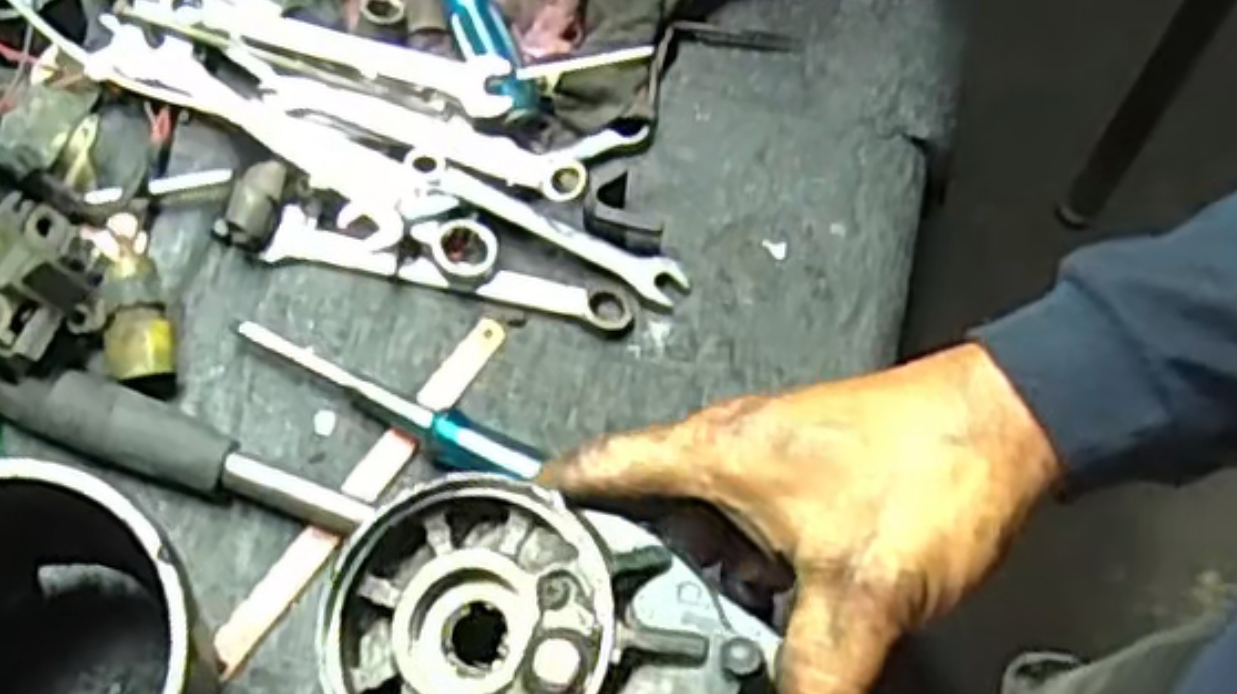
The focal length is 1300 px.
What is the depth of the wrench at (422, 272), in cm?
55.2
